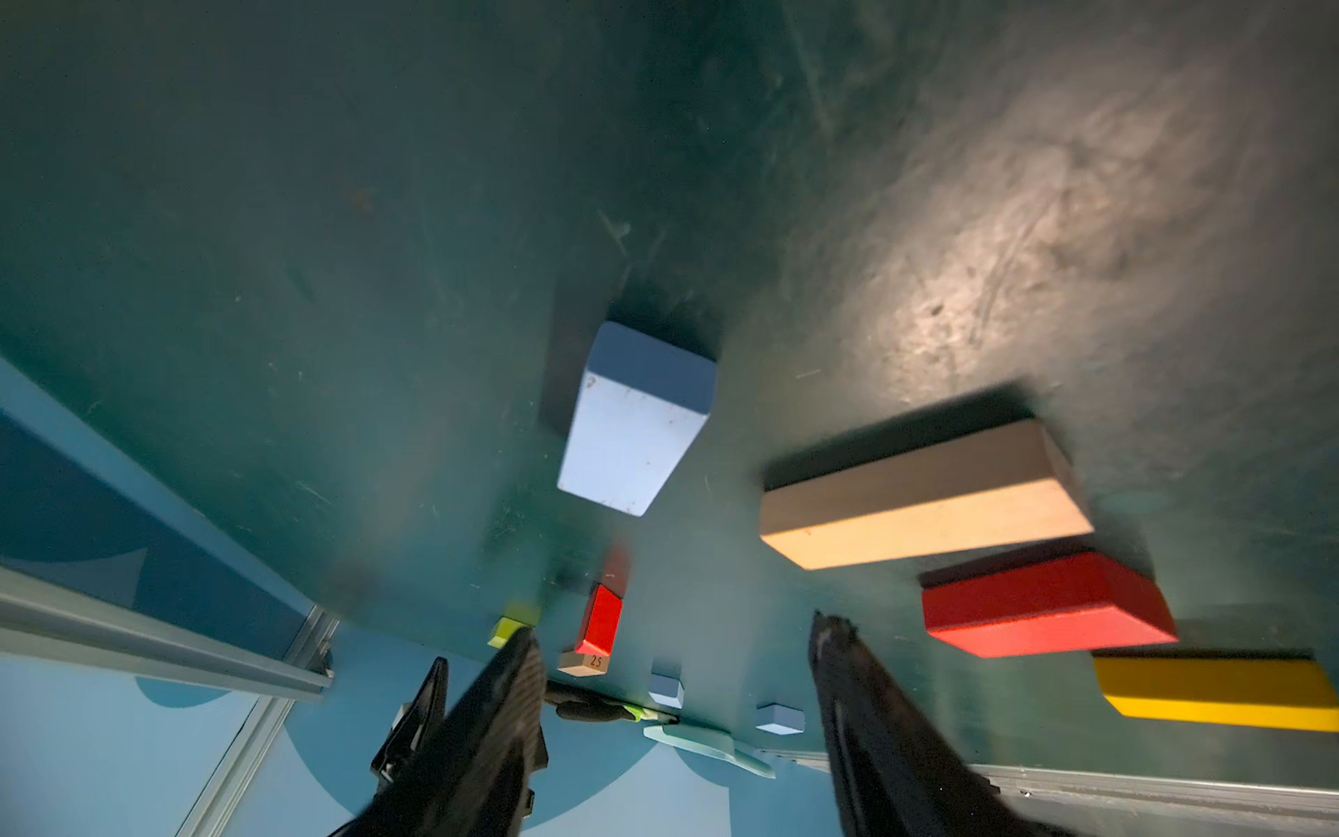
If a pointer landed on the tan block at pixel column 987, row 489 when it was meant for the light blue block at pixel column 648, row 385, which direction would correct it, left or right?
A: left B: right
A
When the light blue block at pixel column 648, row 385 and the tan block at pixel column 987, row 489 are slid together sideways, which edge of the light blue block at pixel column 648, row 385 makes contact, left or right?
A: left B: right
B
